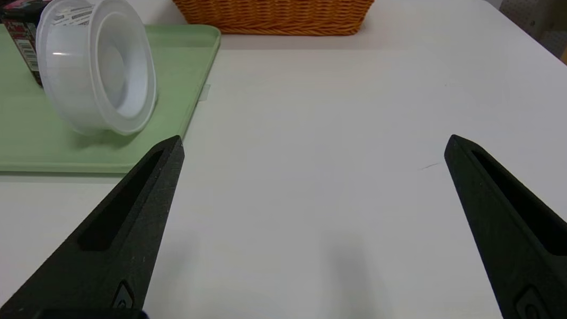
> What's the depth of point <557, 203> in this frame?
Around 9 in.
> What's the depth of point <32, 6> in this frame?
Around 12 in.
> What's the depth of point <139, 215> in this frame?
Around 3 in.
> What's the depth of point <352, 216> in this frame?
Around 9 in.
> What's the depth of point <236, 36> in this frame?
Around 18 in.
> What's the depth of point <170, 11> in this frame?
Around 21 in.
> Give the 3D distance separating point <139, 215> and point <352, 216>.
Around 7 in.
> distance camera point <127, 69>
Around 11 in.
